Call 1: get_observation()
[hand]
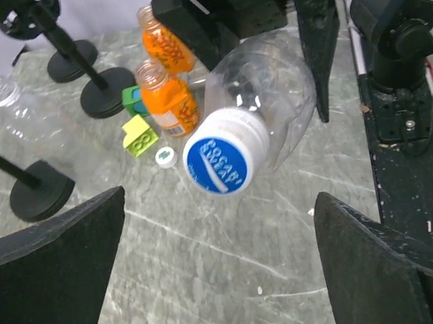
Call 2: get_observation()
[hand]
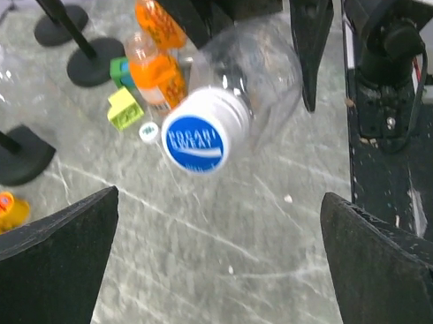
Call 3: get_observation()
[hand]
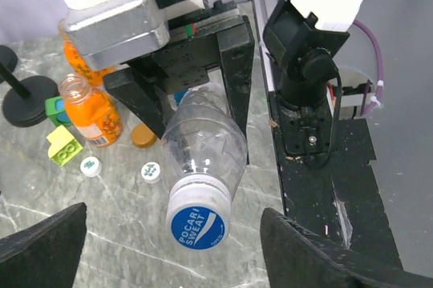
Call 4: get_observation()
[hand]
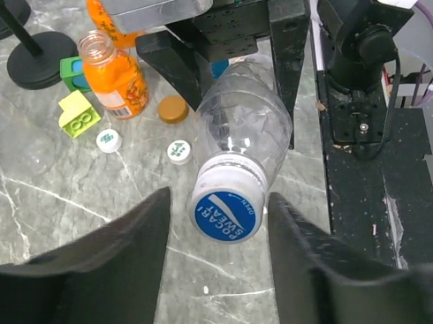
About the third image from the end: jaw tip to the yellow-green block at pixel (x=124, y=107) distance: 395 mm.
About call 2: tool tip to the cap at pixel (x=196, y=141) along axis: 8 mm.
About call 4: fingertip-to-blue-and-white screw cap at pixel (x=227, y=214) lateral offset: Right: 4 mm.
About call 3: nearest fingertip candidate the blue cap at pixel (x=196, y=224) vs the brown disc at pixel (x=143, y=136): The blue cap.
